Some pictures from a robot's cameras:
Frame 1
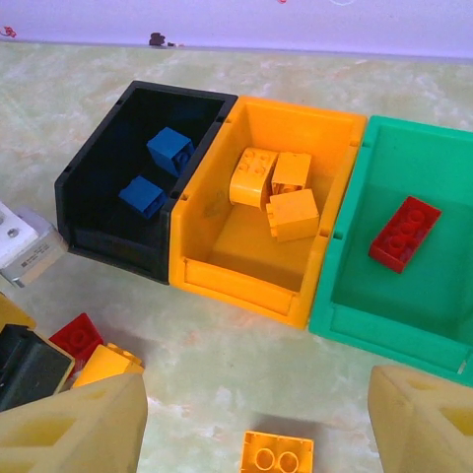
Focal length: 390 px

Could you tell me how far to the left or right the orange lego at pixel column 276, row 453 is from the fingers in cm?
Right: 1.7 centimetres.
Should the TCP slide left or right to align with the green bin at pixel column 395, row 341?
Right.
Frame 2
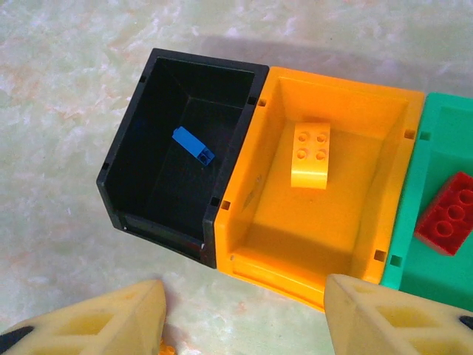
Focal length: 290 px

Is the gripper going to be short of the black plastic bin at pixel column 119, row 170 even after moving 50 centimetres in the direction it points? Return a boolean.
False
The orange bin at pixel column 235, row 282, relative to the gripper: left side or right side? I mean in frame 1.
Left.
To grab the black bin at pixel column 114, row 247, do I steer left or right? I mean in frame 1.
Left.
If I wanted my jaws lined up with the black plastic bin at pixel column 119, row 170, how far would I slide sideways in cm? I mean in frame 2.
Left: 11.5 centimetres.
